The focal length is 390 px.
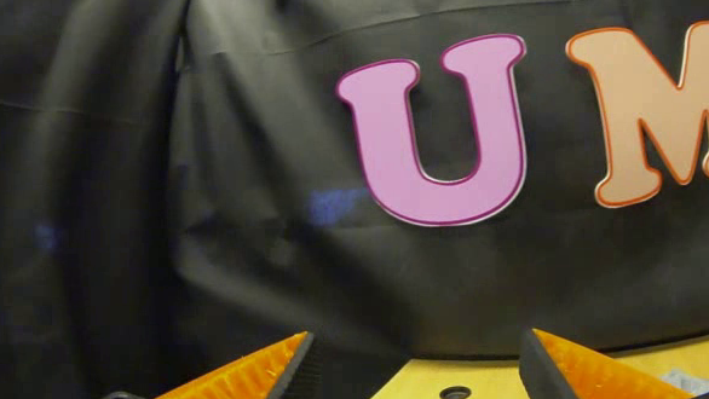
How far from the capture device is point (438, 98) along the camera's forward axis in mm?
587

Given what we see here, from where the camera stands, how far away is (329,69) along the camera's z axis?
665mm

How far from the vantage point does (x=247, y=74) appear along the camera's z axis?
712 millimetres

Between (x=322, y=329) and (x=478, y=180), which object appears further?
(x=322, y=329)

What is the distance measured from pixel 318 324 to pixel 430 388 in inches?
9.80

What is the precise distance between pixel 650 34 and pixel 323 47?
58.9 cm

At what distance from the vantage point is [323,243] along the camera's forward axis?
682mm

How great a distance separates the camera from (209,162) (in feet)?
2.424

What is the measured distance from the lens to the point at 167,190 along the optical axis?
740mm

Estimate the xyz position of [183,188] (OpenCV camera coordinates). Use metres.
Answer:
(-0.353, -0.020, 0.742)

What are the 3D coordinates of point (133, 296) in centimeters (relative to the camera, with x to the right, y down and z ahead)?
(-40.7, 20.6, 60.5)

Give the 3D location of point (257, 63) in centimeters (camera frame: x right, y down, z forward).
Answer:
(-20.3, -29.9, 71.1)

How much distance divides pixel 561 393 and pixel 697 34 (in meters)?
0.703

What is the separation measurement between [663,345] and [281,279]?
71.4 cm

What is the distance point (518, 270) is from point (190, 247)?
614 mm

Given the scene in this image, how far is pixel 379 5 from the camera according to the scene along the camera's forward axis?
2.069 feet

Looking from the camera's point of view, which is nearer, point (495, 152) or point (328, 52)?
point (495, 152)

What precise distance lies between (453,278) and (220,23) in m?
0.751

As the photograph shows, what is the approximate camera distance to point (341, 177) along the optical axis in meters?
0.659

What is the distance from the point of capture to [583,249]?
0.519 metres
